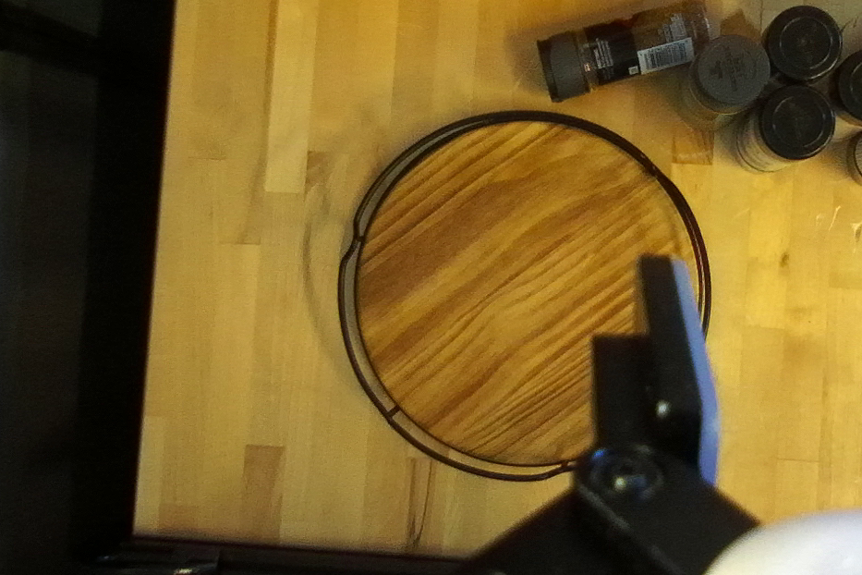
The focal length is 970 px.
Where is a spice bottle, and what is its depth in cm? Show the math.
Pixel: (633, 45)
Opposite edges: (543, 72), (709, 22)
Span in pixels = sqrt((709 - 543)^2 + (72 - 22)^2) = 173 px
True span: about 11.4 cm
Distance = focal length * true span / span in pixels = 970 * 11.4 / 173 = 63.9 cm
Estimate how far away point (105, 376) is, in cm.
88.9
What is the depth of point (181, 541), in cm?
66.4
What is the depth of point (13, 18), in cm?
74.5
